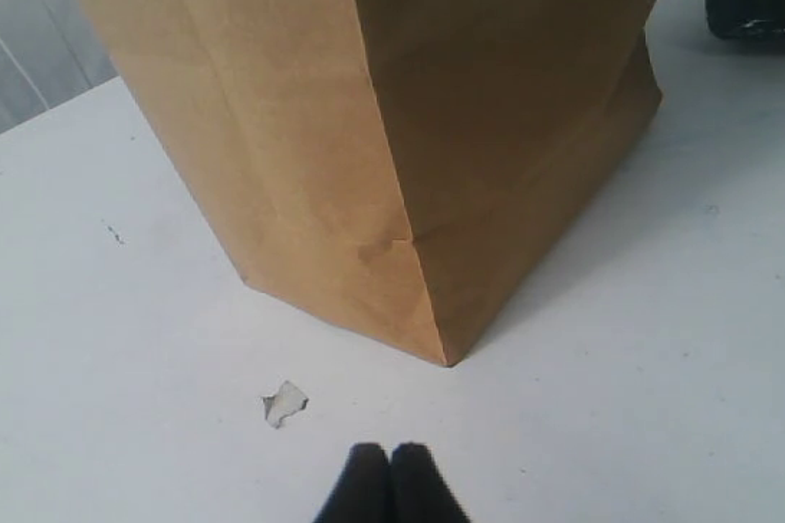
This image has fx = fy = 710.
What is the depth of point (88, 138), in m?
0.588
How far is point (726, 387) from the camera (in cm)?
27.2
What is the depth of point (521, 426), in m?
0.282
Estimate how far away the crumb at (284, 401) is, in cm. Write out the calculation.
Actual size ≈ 2.1 cm
Opposite edges: (264, 417), (301, 389)
Apparent size = √((301 − 264)² + (417 − 389)²) = 46 px
Distance from the camera = focal length × actual size / apparent size = 710 × 2.1 / 46 = 32.4 cm
